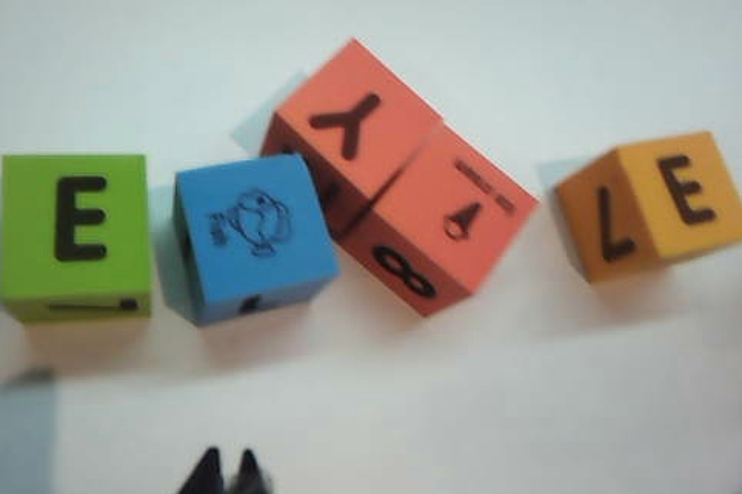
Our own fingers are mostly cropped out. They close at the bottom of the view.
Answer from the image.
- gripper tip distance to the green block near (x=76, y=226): 16.4 cm
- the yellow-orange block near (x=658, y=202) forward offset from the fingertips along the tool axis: 19.3 cm
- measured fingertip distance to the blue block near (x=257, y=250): 15.8 cm
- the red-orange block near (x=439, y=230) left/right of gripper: right
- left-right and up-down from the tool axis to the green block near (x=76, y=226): 6.8 cm to the left, 4.7 cm down
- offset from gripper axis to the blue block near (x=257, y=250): 0.6 cm to the left, 5.9 cm down
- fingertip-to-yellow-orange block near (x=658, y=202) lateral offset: 15.8 cm to the right
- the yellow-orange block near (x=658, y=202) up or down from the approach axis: down
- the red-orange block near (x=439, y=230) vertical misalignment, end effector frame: 6.2 cm down
